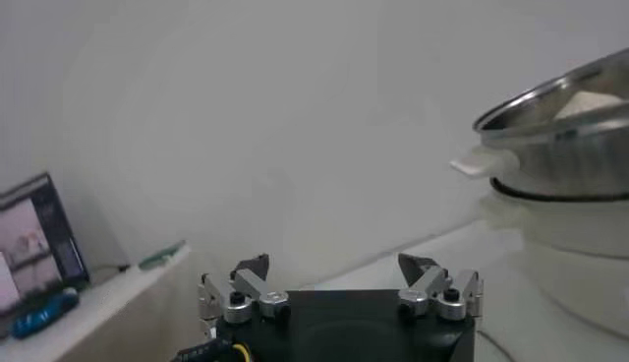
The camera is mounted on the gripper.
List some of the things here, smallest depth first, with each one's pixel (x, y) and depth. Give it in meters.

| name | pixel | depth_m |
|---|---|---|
| white electric cooker | [554, 154] | 0.258 |
| metal steamer pot | [528, 153] | 0.279 |
| blue tool | [28, 324] | 0.439 |
| green object | [158, 259] | 0.534 |
| black computer monitor | [39, 255] | 0.655 |

